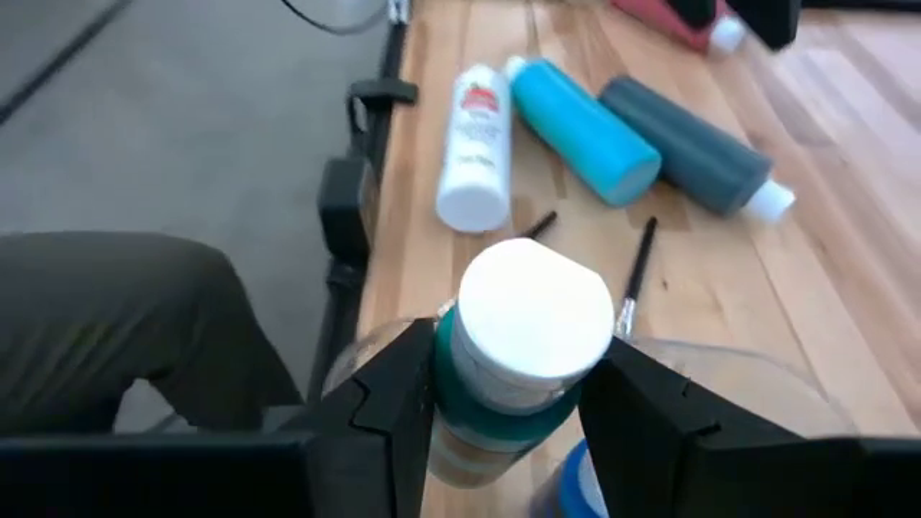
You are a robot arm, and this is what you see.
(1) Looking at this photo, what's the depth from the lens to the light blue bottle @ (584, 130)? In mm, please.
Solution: Around 344 mm.
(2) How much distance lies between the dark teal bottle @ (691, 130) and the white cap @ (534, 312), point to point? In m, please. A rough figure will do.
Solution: About 0.33 m, straight-line.
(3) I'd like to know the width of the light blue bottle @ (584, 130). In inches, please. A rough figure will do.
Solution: Around 2 in across.
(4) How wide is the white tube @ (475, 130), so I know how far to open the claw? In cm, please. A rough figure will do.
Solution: Looks like 4 cm.
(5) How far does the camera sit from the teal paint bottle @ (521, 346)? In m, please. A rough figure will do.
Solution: Close to 0.08 m.
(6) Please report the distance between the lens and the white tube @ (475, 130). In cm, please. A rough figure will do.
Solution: 32 cm, roughly.
